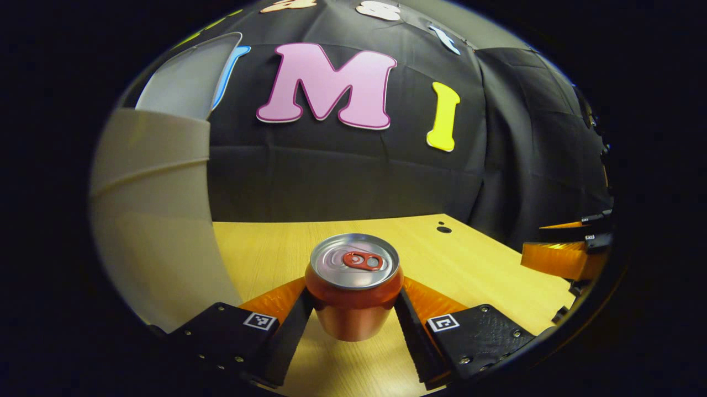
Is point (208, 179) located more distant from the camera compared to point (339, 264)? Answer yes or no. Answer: yes
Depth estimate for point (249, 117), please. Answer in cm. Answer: 34 centimetres
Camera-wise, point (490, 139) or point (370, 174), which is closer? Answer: point (370, 174)
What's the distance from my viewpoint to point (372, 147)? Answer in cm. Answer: 47 centimetres
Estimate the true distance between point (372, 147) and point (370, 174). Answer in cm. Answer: 9 centimetres
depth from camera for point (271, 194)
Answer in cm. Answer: 45 centimetres
